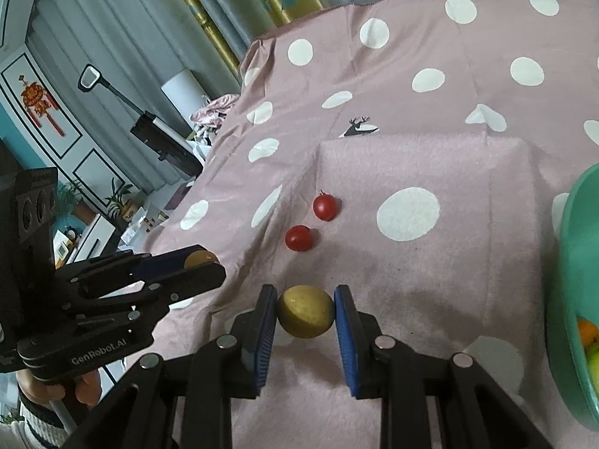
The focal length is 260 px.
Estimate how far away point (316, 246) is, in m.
0.29
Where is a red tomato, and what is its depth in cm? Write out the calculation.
Position in the image: (298, 238)
Endpoints: (285, 238), (313, 238)
Size in the image = 313 − 285 = 28 px
Physical size ≈ 3.1 cm
Depth = focal length × physical size ÷ size in the image = 260 × 3.1 ÷ 28 = 28.8 cm
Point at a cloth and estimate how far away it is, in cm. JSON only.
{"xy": [491, 91], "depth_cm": 30.4}
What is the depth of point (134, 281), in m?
0.16
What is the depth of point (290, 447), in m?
0.15
